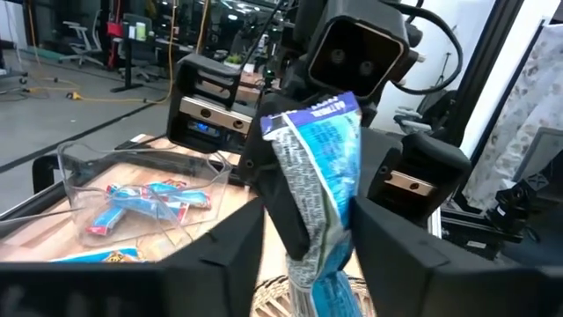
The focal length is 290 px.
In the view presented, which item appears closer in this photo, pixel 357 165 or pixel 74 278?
pixel 74 278

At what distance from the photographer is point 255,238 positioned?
0.283ft

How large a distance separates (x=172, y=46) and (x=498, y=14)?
4.028m

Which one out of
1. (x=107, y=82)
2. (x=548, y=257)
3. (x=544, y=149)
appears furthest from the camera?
(x=107, y=82)

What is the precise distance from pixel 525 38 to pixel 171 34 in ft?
12.973

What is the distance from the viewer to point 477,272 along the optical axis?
4.6 centimetres

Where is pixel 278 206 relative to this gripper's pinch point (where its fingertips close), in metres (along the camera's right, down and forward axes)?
(-0.012, 0.002, 0.022)

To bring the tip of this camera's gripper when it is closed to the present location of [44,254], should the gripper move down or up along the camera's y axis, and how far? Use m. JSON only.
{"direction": "down", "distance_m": 0.110}

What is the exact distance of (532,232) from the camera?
0.699 meters

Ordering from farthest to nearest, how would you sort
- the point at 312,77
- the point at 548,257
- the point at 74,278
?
1. the point at 548,257
2. the point at 312,77
3. the point at 74,278

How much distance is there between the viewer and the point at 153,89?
439.2 cm

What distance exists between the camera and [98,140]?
252.2 centimetres

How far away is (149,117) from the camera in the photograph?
130.04 inches

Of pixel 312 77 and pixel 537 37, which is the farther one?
pixel 537 37

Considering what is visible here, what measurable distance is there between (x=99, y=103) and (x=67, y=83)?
0.927 m

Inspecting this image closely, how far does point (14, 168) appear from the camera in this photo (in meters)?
1.927

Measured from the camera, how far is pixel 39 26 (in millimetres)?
4510

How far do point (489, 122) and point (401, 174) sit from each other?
326.1 cm

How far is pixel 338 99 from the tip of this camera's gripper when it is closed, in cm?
4.8

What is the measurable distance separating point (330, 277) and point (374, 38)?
123mm

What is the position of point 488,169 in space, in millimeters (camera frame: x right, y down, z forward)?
(1839, 75, 2525)

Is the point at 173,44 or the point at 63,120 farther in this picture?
the point at 173,44

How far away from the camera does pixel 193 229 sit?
1.652ft

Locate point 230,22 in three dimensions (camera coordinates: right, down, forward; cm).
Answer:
(-72.5, -188.5, 385.7)

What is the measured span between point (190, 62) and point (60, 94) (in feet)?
13.853

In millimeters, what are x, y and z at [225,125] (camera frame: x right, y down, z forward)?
(-35, -22, 173)

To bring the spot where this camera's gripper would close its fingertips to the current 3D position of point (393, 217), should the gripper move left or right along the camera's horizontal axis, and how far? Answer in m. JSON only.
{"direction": "right", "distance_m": 0.023}
